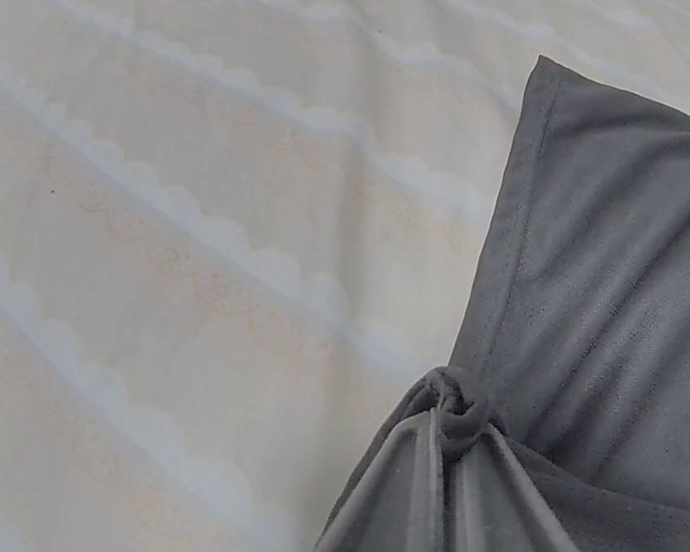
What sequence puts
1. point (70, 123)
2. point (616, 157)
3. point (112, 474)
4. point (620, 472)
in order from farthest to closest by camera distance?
1. point (70, 123)
2. point (616, 157)
3. point (112, 474)
4. point (620, 472)

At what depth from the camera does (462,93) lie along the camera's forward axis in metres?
0.209

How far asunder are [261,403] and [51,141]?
18.2 cm

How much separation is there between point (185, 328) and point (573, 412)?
0.149 m

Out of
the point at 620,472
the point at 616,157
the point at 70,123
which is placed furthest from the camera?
the point at 70,123

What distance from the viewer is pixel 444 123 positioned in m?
0.202

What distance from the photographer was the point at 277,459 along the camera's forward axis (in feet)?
0.488

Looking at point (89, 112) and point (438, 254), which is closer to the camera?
point (438, 254)

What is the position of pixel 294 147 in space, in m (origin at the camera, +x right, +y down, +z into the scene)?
(-0.025, -0.060, 0.201)

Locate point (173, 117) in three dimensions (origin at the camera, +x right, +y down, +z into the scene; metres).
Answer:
(-0.093, -0.079, 0.214)

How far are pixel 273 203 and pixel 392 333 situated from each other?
0.253 feet

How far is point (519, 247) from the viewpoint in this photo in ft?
0.554

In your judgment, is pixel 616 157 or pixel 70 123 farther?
pixel 70 123

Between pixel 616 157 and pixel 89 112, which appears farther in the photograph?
pixel 89 112

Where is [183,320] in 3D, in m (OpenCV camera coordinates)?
(-0.064, 0.018, 0.170)

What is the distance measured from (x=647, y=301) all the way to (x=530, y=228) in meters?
0.060

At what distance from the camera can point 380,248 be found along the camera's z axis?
0.583 ft

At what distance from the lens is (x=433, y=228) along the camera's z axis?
18.0 centimetres

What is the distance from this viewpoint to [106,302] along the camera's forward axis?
174 mm

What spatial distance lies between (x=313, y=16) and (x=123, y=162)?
0.470 ft

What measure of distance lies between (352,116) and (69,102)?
0.552 ft

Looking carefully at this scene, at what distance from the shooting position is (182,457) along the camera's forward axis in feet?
0.493

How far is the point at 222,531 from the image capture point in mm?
140
